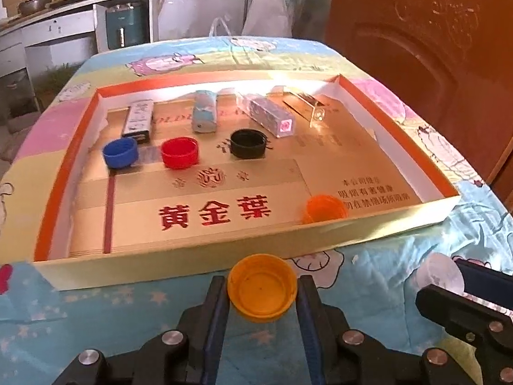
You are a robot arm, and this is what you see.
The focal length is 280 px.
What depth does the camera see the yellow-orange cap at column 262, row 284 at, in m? 0.121 m
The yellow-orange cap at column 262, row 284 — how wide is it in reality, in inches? 1.2 in
